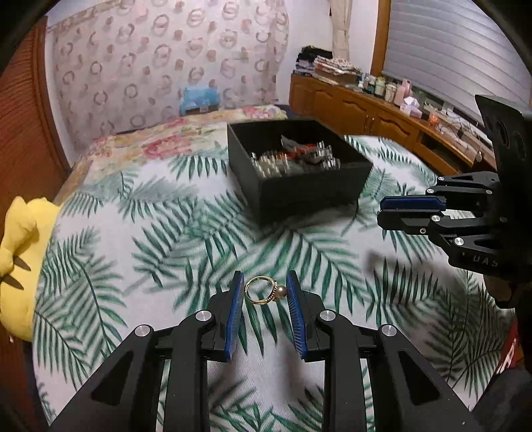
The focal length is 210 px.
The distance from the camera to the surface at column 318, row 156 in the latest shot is 22.7 cm.
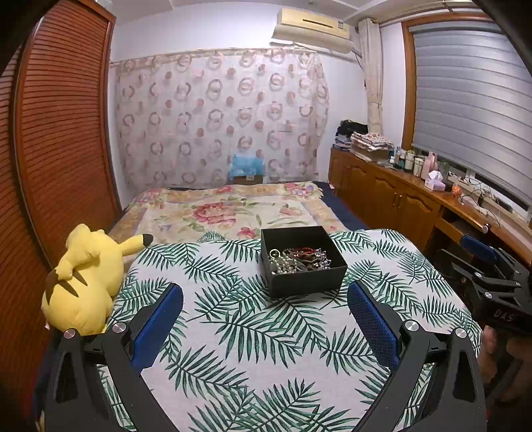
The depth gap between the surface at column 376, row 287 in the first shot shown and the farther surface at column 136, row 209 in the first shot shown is 4.5 cm.
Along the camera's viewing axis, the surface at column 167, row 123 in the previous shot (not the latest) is 111.1 cm out.
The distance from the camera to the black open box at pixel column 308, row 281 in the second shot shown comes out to 31.3 cm.
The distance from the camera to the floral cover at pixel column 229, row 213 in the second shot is 120.7 cm.
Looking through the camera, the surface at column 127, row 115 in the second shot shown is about 155.4 cm away.
